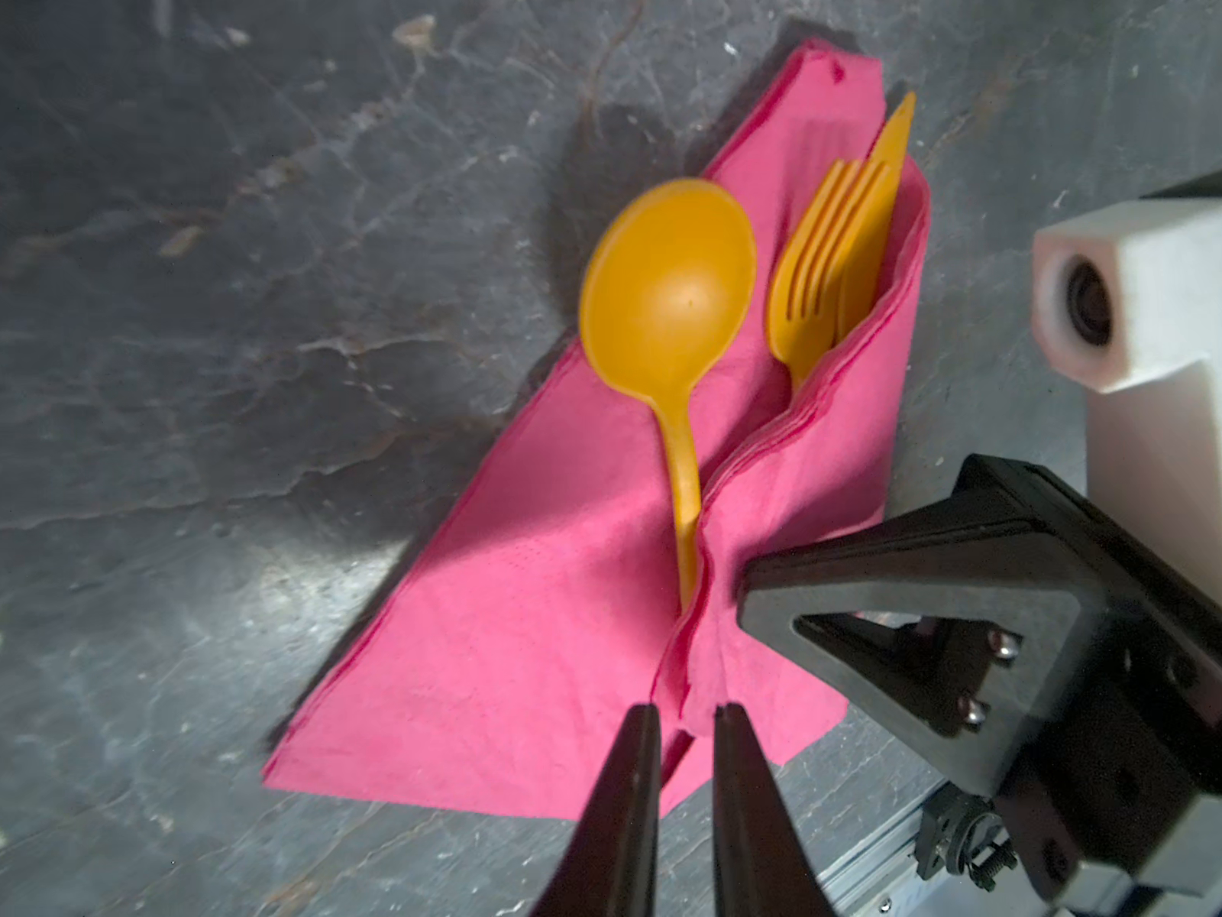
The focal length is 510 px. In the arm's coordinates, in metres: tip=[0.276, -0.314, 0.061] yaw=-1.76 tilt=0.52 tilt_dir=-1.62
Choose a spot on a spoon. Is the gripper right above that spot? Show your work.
Spoon: pixel (671, 269)
Spot straight below the gripper: (589, 592)
Gap right in the image ≈ 0.017 m
Gap up in the image ≈ 0.074 m
Image right, in the arm's axes = (cos(yaw), sin(yaw)) = (cos(-1.76), sin(-1.76)) = (-0.188, -0.982)
Image up, in the arm's axes = (-sin(yaw), cos(yaw)) = (0.982, -0.188)
Move = gap right × image right + gap up × image up = 0.017 × (-0.188, -0.982) + 0.074 × (0.982, -0.188) = (0.069, -0.031) m
New position = tip + move = (0.276, -0.314) + (0.069, -0.031) = (0.345, -0.345) m
Distance to move = √(0.069² + (-0.031)²) = 0.076 m
Lined up (within 0.02 m)? 0.076 ≥ 0.02, so no
